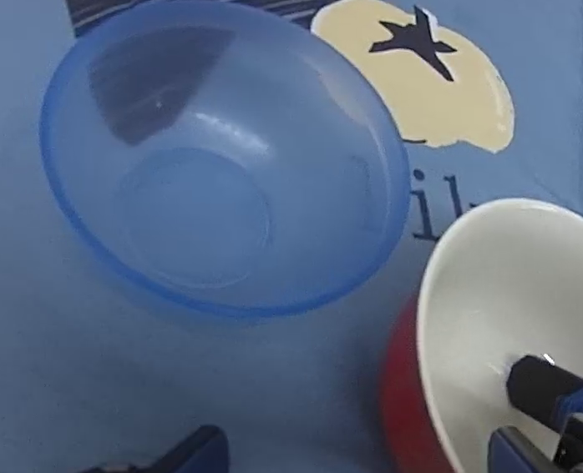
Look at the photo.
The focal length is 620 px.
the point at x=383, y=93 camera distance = 10.1 in.
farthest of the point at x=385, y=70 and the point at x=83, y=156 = The point at x=385, y=70.
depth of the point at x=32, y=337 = 6.3 in.
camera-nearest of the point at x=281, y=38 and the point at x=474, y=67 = The point at x=281, y=38.
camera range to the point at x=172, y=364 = 6.7 in.
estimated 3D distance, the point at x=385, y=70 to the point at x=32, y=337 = 7.2 in.
